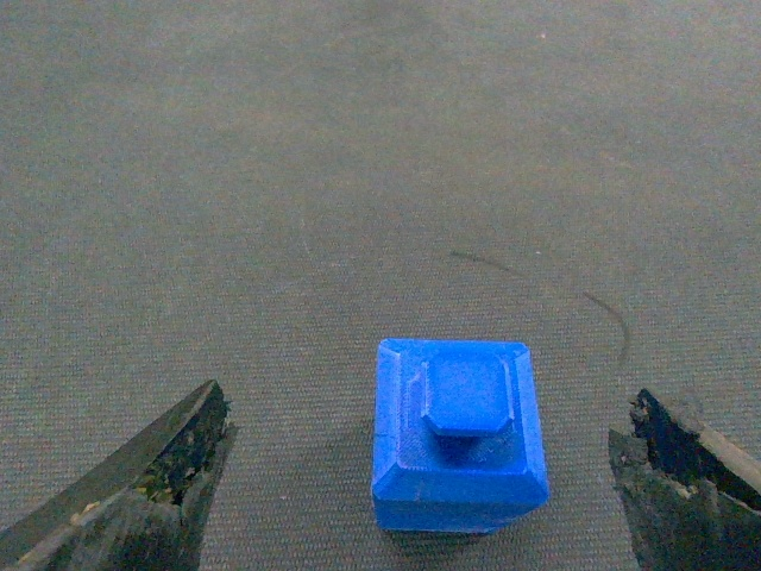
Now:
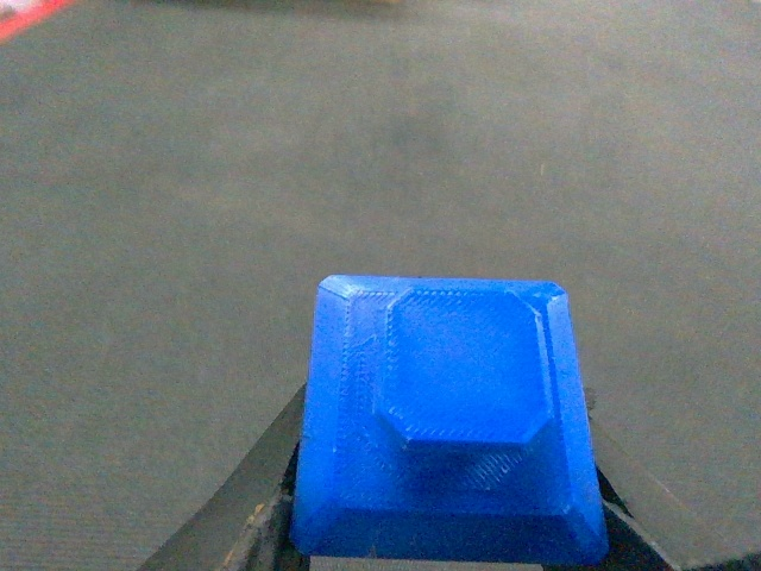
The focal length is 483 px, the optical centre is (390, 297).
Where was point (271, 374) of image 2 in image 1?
[249, 297]
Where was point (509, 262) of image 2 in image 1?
[513, 145]
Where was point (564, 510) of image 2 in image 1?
on the gripper
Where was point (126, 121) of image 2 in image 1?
[45, 20]
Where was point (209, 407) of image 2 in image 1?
[181, 342]
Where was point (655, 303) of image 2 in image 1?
[684, 178]
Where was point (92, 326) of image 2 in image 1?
[34, 263]
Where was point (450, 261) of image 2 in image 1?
[444, 150]
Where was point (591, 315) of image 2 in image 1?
[612, 198]
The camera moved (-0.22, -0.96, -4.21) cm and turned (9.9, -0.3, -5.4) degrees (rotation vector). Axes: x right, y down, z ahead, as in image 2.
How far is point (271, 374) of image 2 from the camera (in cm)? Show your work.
Same point in image 1: (249, 297)
Lens distortion: small
With the camera's turn undone = (249, 297) rotated by (-9.9, 0.3, 5.4) degrees = (247, 368)
Disparity in x = 247 − 271 = -24 px
Pixels from centre = 247 − 390 = -143 px
Depth = (focal length × move right − pixels from centre × move ahead) ÷ disparity = (483 × (-0.22) − (-143) × (-4.21)) ÷ (-24) = (-106.26 − 602.03) ÷ (-24) = -708.29 ÷ (-24) = 29.5 cm
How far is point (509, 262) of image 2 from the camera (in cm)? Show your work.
Same point in image 1: (513, 145)
Lens distortion: small
With the camera's turn undone = (513, 145) rotated by (-9.9, 0.3, 5.4) degrees = (521, 244)
Disparity in y = 244 − 262 = -18 px
Pixels from centre = 244 − 297 = -53 px
Depth = (focal length × move down − pixels from centre × move ahead) ÷ disparity = (483 × (-0.96) − (-53) × (-4.21)) ÷ (-18) = (-463.68 − 223.13) ÷ (-18) = -686.81 ÷ (-18) = 38.2 cm
